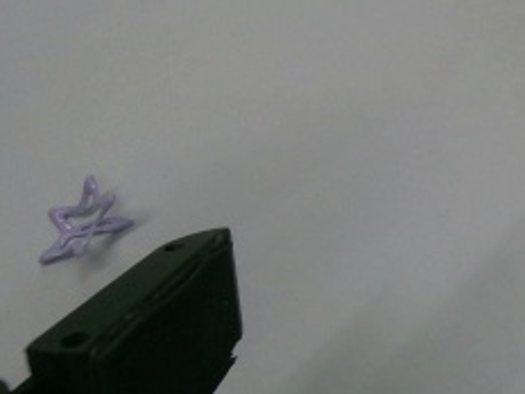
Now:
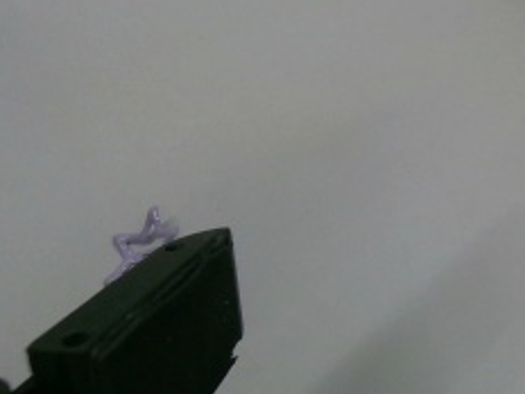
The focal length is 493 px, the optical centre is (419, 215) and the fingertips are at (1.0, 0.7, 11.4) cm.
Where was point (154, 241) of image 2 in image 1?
[93, 213]
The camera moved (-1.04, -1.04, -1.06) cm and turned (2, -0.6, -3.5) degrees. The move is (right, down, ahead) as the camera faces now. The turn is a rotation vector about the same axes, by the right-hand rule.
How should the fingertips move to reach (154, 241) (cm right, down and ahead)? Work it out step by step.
Match in image 1: (93, 213)
Lens distortion: small
Without the rotation = (93, 213) rotated by (-2, 0.6, 3.5) degrees = (101, 211)
Parallax in x = 101 - 154 = -53 px
Pixels from centre = 101 - 419 = -318 px
Depth = (focal length × move right - pixels from centre × move ahead) / parallax = (493 × (-1.04) - (-318) × (-1.06)) / (-53) = (-512.72 - 337.08) / (-53) = -849.8 / (-53) = 16.0 cm
Right of the camera = (x - centre x) × depth / focal length = (154 - 419) × 16.0 / 493 = -8.6 cm
Down from the camera = (y - centre y) × depth / focal length = (241 - 215) × 16.0 / 493 = 0.8 cm
From the fingertips = (right, down, depth) - fingertips = (-8.6, 0.8, 16.0) - (1.0, 0.7, 11.4) = (-9.6, 0.1, 4.6) cm
Between the fingers? no
